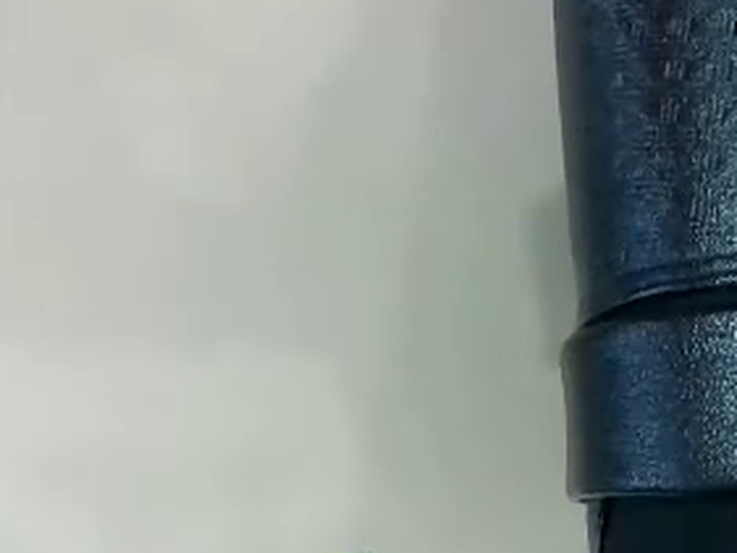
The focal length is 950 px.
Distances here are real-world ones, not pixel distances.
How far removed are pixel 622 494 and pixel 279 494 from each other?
161 millimetres

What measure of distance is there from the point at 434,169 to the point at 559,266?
0.034 m

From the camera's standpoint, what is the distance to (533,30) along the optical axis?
18.1 centimetres

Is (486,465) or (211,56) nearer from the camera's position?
(211,56)

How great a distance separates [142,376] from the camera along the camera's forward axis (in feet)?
0.867

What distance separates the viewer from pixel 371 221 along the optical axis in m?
0.215

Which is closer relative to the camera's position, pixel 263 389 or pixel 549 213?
pixel 549 213

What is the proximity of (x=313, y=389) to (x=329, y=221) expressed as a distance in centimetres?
4.8

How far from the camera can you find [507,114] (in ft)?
0.626

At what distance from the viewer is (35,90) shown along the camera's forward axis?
9.21 inches

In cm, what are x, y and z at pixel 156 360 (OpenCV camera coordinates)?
(-5.9, 2.2, 26.0)

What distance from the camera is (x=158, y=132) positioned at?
0.740 ft

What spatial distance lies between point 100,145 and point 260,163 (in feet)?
0.151

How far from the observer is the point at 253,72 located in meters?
0.209

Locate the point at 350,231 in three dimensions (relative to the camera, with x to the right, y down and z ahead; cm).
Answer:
(-0.4, -1.0, 21.8)

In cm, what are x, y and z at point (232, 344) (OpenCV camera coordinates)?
(-3.6, 1.7, 24.7)

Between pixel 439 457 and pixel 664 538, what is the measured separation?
12.7 cm

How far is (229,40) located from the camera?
0.207m

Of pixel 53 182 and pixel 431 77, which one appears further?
pixel 53 182

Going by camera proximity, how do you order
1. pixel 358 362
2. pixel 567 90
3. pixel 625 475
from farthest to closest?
1. pixel 358 362
2. pixel 567 90
3. pixel 625 475

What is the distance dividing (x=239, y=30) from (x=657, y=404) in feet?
0.433

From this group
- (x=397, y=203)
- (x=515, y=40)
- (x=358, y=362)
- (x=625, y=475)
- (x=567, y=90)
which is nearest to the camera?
(x=625, y=475)

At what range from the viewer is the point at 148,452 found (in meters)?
0.279
